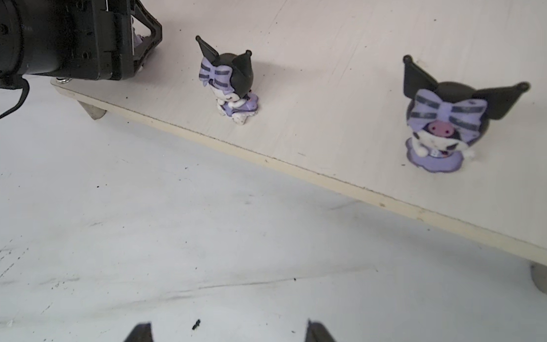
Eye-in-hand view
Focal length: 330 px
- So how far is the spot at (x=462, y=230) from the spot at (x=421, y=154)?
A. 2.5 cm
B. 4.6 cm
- B. 4.6 cm
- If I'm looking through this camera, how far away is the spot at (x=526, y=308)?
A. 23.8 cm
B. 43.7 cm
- A. 23.8 cm
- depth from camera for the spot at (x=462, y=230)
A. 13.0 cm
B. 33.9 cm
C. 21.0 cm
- C. 21.0 cm
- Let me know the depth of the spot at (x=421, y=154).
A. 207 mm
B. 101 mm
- A. 207 mm
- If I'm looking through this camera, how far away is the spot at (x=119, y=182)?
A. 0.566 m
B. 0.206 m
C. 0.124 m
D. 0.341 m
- D. 0.341 m
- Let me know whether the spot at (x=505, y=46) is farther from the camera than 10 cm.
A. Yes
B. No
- A. Yes
